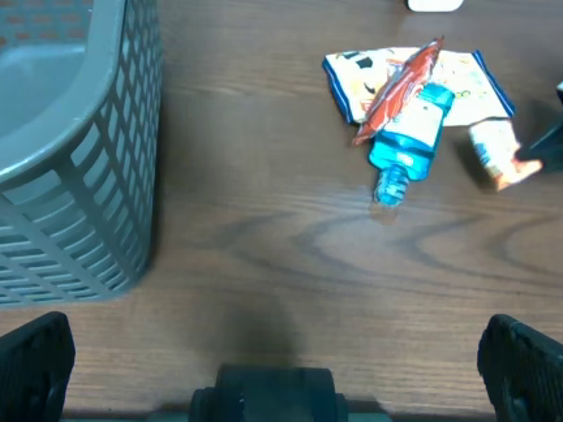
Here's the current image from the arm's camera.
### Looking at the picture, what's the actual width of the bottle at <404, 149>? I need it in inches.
2.6 in

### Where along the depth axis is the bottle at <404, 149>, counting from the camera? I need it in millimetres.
474 mm

